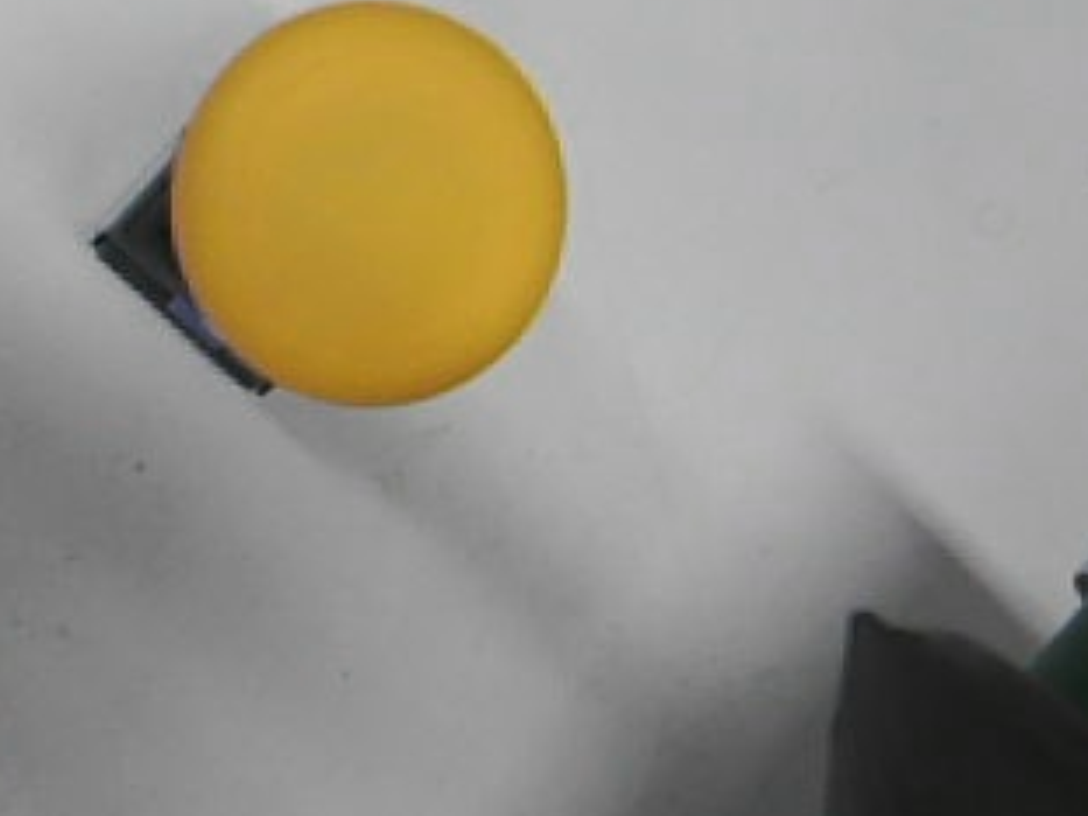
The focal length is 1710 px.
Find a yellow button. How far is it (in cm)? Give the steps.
Position in the image: (365, 166)
Endpoints: (349, 402), (388, 5)
Size in pixels = sqrt((388 - 349)^2 + (402 - 5)^2) = 399 px
Actual size ≈ 3.8 cm
Distance = focal length * actual size / size in pixels = 1710 * 3.8 / 399 = 16.3 cm
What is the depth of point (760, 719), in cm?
26.1
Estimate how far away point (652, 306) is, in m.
0.253
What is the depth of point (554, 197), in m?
0.169
